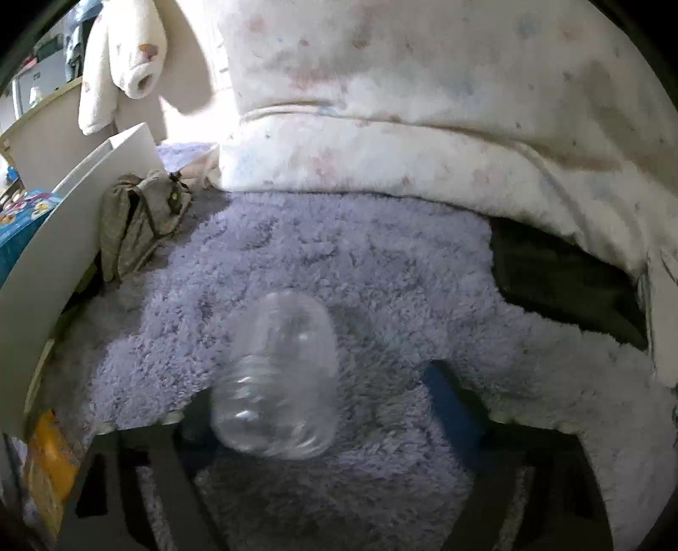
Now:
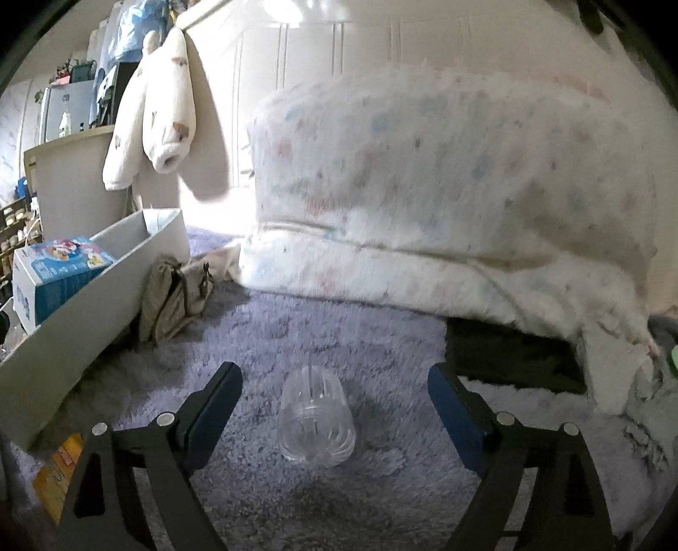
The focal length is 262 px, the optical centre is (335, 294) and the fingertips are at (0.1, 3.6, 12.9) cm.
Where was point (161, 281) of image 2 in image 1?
[117, 206]
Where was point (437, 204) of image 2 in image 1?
[470, 66]
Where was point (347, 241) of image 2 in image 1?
[348, 115]
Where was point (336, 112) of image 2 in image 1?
out of view
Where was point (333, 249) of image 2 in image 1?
[330, 126]
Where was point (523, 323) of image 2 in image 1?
[585, 239]
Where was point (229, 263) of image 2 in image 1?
[208, 168]
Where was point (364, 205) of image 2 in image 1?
[368, 69]
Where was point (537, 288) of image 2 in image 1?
[602, 198]
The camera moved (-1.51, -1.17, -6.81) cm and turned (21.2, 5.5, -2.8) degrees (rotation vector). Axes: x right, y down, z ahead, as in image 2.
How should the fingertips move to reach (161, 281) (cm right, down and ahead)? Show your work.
In image 1: (117, 206)
Lens distortion: too large to triangulate
Depth by eye ~ 21.4 cm
Right of the camera ~ -17.0 cm
Down from the camera ~ -1.3 cm
Offset = (right, down, depth) - fingertips = (-17.0, -1.3, 21.4) - (0.1, 3.6, 12.9) = (-17.1, -4.9, 8.5) cm
Would closing now pinch that exact spot? no
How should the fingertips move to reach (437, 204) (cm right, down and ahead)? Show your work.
In image 1: (470, 66)
Lens distortion: too large to triangulate
Depth by eye ~ 23.1 cm
Right of the camera ~ 10.0 cm
Down from the camera ~ -8.8 cm
Offset = (right, down, depth) - fingertips = (10.0, -8.8, 23.1) - (0.1, 3.6, 12.9) = (9.9, -12.4, 10.2) cm
Would closing now pinch that exact spot? no
